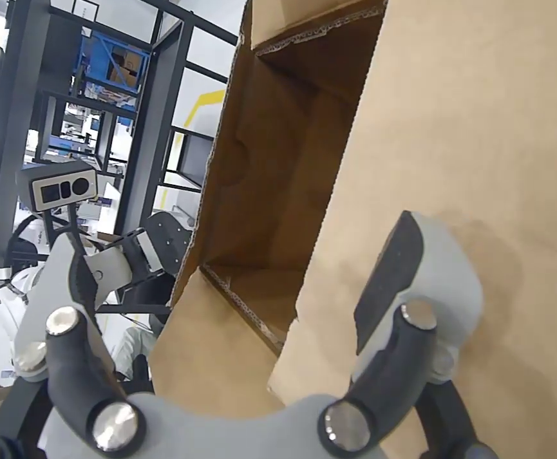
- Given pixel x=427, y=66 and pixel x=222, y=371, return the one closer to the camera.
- pixel x=427, y=66
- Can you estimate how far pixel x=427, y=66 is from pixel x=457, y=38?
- 1.6 centimeters
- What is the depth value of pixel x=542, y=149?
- 11.1 centimeters
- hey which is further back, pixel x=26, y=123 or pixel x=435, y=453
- pixel x=26, y=123
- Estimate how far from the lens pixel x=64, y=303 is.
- 8.3 centimeters
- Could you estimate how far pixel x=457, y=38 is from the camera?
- 13.2 centimeters
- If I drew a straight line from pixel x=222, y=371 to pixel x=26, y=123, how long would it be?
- 86.3 centimeters
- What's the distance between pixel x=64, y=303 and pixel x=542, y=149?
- 16.3 centimeters
